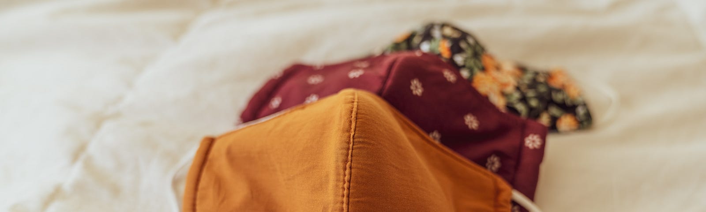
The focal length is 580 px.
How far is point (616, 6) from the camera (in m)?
0.517
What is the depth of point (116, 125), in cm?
39.0
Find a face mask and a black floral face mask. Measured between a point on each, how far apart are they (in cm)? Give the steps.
Face mask: at (422, 107), depth: about 35.2 cm
Black floral face mask: at (503, 78), depth: about 43.2 cm
Gap in the image plane: about 7.4 cm
Depth gap = 43.2 - 35.2 = 8.0 cm
Distance = sqrt(gap in the image plane^2 + depth gap^2) = sqrt(7.4^2 + 8.0^2) = 10.9 cm
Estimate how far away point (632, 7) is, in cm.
51.7
